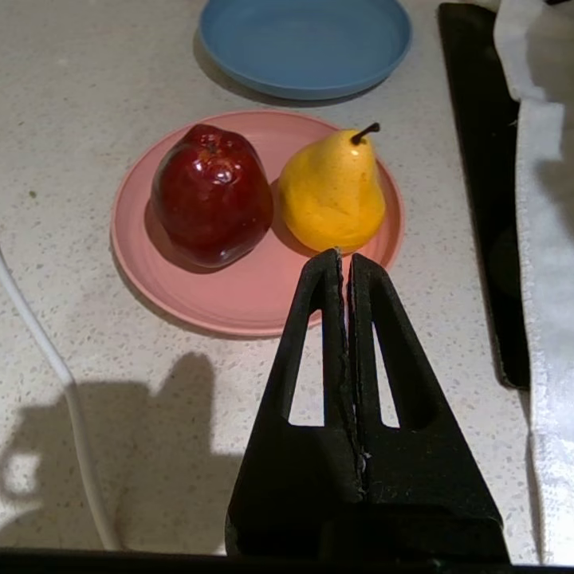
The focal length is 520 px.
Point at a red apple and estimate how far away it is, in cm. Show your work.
Position in the image: (210, 184)
Edges: (169, 151), (259, 241)
Apparent span = sqrt((259 - 169)^2 + (241 - 151)^2) = 127 px
Actual span ≈ 7.6 cm
Distance from the camera = focal length * actual span / apparent span = 520 * 7.6 / 127 = 31.1 cm
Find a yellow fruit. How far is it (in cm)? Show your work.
Position in the image: (330, 190)
Edges: (280, 195), (379, 186)
Apparent span = sqrt((379 - 280)^2 + (195 - 186)^2) = 99 px
Actual span ≈ 6.3 cm
Distance from the camera = focal length * actual span / apparent span = 520 * 6.3 / 99 = 33.1 cm
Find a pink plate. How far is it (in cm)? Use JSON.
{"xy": [231, 300], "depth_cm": 33.8}
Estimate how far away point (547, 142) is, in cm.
42.7
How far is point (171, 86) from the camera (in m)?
0.464
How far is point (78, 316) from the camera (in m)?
0.334
